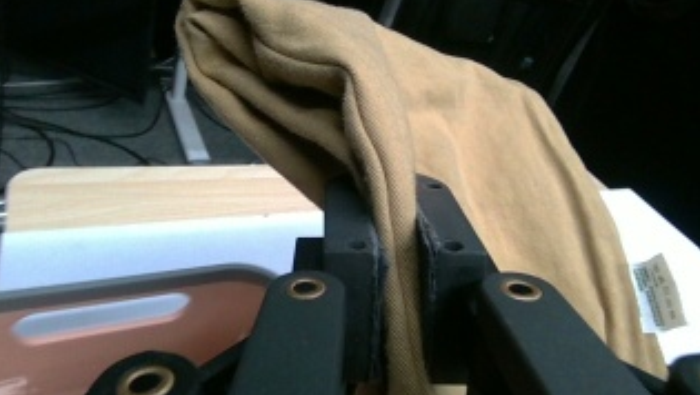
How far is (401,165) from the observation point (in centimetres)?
9.6

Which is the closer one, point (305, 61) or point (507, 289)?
point (507, 289)

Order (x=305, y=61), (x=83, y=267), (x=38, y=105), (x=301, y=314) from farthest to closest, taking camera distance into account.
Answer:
(x=38, y=105) → (x=83, y=267) → (x=305, y=61) → (x=301, y=314)

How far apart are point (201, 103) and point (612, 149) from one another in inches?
54.64

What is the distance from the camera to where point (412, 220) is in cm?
9.3

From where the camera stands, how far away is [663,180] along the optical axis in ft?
4.503

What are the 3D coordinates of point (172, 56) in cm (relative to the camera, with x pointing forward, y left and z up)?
(176.2, 66.2, 52.6)

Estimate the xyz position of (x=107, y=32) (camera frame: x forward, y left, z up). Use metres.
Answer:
(1.315, 0.678, 0.464)

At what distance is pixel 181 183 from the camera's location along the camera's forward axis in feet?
1.533

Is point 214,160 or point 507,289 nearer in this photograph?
point 507,289

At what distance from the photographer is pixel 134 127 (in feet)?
5.009

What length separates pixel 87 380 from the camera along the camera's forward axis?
27.1 cm

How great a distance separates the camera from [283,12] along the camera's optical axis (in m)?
0.116

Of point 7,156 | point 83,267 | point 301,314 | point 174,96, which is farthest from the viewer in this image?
point 174,96

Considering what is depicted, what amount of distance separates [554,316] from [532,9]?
281.6 cm

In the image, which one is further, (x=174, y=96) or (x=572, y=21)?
(x=174, y=96)

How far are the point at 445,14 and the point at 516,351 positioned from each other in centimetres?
257.0

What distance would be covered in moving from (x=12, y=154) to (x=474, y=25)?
84.57 inches

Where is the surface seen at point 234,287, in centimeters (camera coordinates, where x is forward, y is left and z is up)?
(27.8, 6.7, -5.2)

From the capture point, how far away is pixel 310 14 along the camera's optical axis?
0.123 m

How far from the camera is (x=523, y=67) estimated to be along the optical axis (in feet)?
8.867

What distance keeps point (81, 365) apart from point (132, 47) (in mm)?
1267

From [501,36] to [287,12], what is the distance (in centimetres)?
277.4
